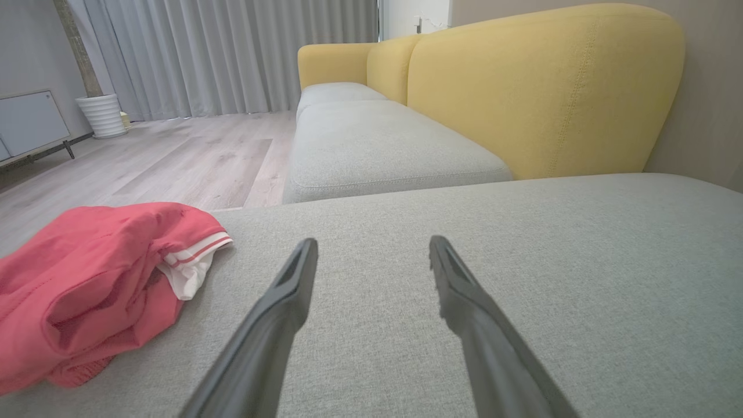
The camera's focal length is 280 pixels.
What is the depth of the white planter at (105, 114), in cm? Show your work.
Physical size ≈ 28.3 cm
Edge pixels: (88, 119), (120, 111)
Size in pixels = sqrt((120 - 88)^2 + (119 - 111)^2) = 33 px
Depth = focal length * physical size / size in pixels = 280 * 28.3 / 33 = 240.1 cm
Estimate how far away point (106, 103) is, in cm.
252.5
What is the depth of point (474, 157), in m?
0.710
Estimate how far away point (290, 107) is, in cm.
356.8
